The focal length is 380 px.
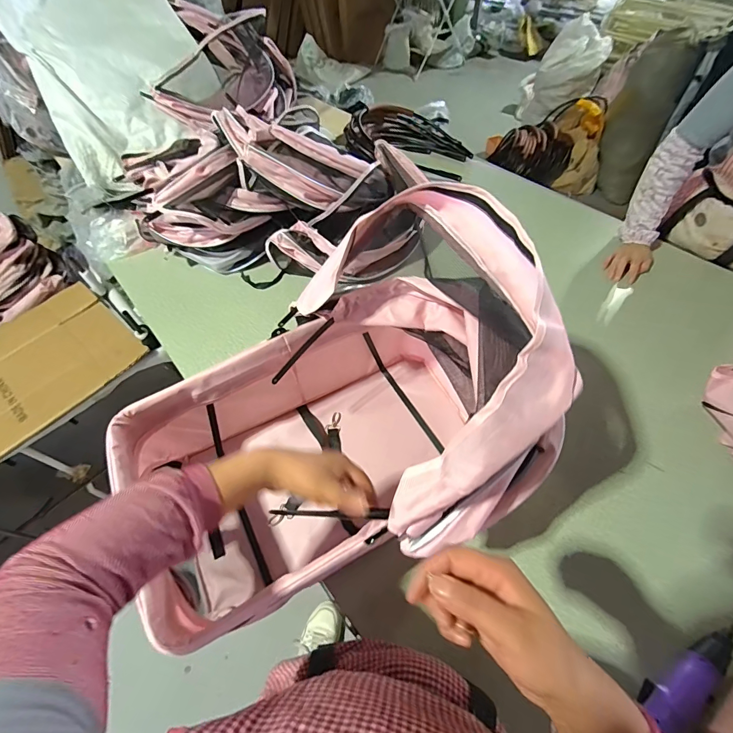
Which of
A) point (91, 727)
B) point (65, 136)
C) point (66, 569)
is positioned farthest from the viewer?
point (65, 136)

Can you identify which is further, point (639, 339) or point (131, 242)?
point (131, 242)

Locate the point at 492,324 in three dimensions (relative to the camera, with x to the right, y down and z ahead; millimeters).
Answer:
(160, -53, 479)

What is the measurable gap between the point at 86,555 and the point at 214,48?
67.93 inches

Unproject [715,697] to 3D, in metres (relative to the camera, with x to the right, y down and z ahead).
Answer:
(0.454, 0.431, 0.492)

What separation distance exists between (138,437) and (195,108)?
1.171 m

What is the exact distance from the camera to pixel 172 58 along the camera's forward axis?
1.247 metres

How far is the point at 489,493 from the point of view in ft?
1.363

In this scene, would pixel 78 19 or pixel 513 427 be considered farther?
pixel 78 19

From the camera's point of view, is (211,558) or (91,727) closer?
(91,727)

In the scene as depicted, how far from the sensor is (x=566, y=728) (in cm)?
25.7

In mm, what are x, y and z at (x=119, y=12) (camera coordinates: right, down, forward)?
(-820, -1173, 1255)

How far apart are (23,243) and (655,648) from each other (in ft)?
8.145

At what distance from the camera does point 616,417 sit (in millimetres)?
755

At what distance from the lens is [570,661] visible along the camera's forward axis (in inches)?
9.64

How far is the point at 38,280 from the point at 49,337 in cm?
76.5

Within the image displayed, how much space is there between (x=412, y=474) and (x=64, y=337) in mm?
1421

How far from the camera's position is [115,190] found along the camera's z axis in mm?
1169

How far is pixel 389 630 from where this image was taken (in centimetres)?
60.6

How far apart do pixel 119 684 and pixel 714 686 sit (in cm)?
142.6

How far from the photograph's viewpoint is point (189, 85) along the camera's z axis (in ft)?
4.080

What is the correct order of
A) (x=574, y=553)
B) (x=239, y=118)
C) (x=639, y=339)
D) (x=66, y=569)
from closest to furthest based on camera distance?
(x=66, y=569) → (x=574, y=553) → (x=639, y=339) → (x=239, y=118)

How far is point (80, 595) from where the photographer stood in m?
0.277
